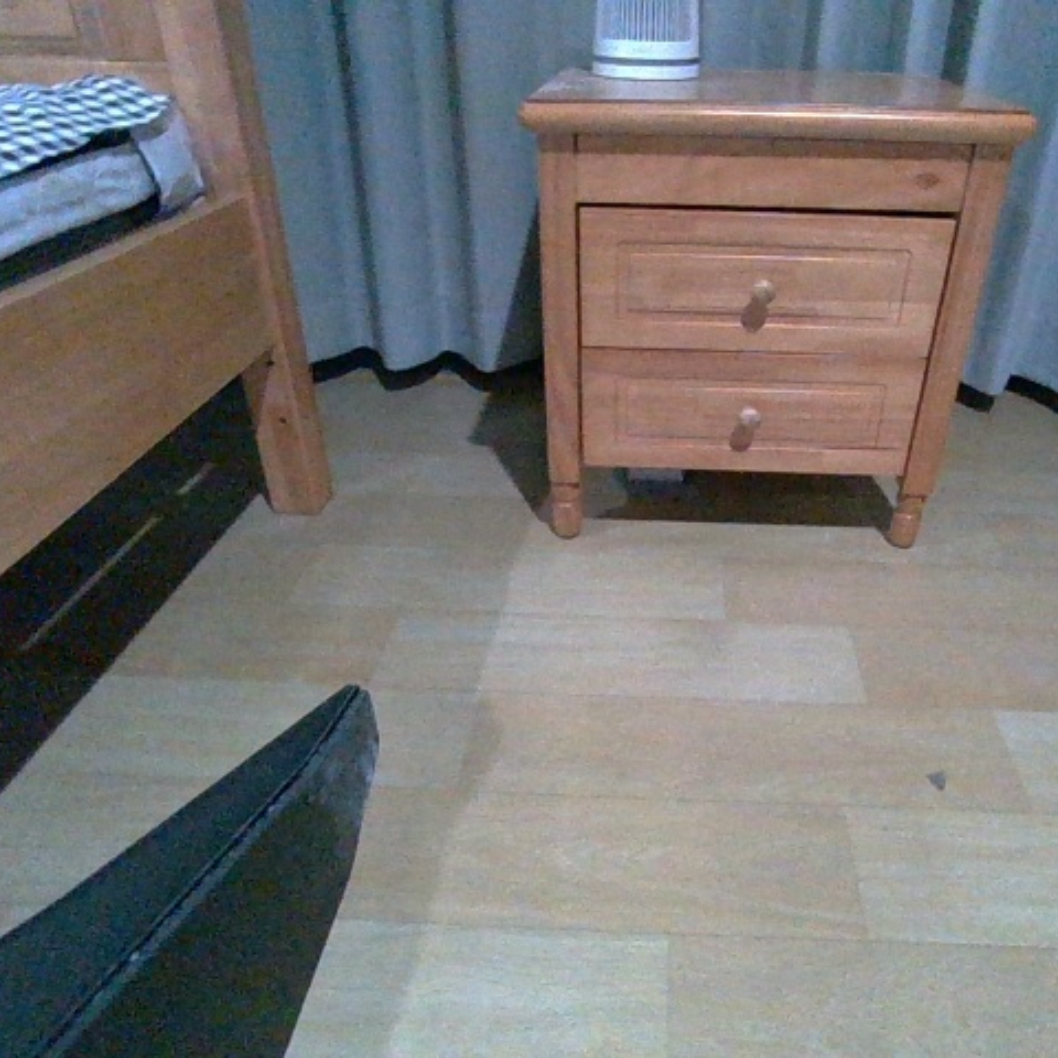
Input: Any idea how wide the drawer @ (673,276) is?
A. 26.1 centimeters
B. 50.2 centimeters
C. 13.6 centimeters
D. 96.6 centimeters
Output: C.
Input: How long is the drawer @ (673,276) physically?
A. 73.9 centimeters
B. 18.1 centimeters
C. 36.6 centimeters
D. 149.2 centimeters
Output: C.
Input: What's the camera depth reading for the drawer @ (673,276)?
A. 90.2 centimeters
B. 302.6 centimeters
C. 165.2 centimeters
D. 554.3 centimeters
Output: A.
